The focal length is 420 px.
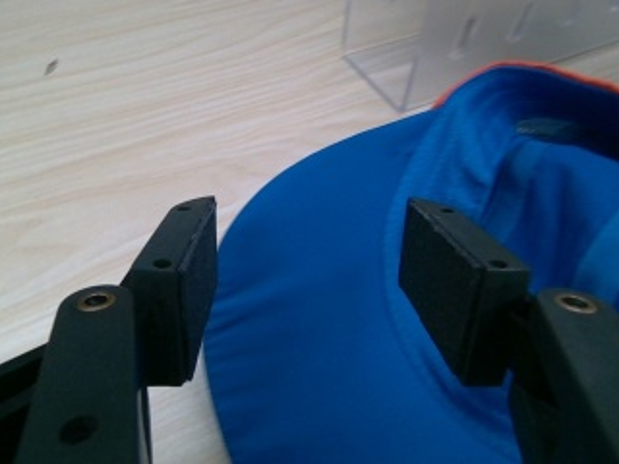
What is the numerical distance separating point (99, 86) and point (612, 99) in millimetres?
256

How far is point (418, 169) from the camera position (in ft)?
0.539

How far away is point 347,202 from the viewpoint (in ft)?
0.506

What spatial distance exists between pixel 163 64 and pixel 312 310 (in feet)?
0.628

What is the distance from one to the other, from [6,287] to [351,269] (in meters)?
0.138

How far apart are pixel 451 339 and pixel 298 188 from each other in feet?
0.252

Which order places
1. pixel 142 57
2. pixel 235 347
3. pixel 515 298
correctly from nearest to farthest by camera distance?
pixel 515 298
pixel 235 347
pixel 142 57

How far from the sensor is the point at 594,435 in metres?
0.052

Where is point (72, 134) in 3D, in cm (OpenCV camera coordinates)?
(-12.6, -5.2, 21.4)

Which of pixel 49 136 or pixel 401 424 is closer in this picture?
pixel 401 424

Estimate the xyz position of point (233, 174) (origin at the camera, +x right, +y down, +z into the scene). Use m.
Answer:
(-0.038, -0.028, 0.204)

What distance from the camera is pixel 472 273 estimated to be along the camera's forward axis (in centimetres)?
7.9

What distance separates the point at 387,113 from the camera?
23.8cm

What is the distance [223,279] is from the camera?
0.136 m

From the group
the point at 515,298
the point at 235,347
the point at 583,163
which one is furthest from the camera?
the point at 583,163

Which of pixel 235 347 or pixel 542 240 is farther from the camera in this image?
pixel 542 240

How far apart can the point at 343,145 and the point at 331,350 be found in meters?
0.073

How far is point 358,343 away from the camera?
5.94 inches

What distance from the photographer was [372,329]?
6.05 inches

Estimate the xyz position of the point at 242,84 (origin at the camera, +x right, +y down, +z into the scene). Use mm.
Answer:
(-40, -87, 245)

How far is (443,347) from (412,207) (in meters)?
0.033

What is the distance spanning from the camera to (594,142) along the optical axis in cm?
19.7

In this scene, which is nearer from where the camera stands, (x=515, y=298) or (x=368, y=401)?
(x=515, y=298)
